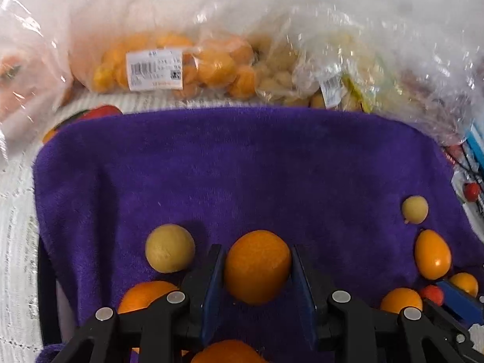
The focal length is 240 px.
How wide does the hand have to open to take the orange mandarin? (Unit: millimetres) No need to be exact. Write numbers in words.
Thirty millimetres.
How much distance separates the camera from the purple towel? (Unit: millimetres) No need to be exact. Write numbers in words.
One hundred seventy-four millimetres.
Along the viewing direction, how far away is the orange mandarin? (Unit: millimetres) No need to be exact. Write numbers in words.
One hundred one millimetres.
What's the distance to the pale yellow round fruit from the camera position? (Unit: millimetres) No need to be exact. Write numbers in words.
One hundred seventeen millimetres.
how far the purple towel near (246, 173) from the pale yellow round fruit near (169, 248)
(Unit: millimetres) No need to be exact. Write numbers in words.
Eighty millimetres.
